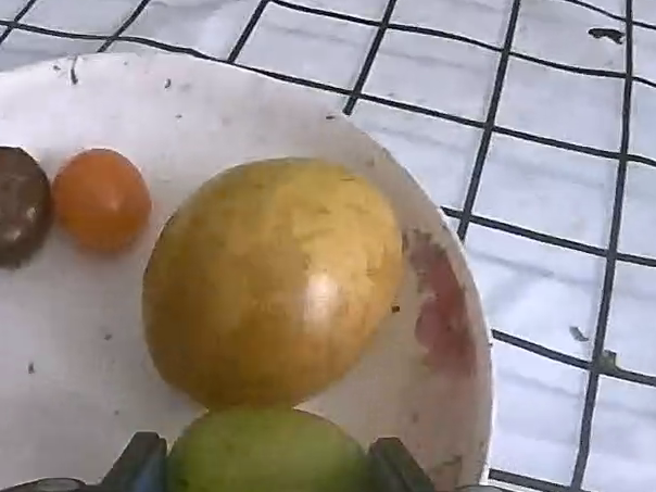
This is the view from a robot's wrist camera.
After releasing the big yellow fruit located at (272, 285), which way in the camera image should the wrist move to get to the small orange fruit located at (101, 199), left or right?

left

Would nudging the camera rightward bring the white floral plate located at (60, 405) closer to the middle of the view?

no

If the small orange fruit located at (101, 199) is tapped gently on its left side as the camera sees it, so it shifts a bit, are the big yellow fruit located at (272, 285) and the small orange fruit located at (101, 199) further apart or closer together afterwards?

closer together

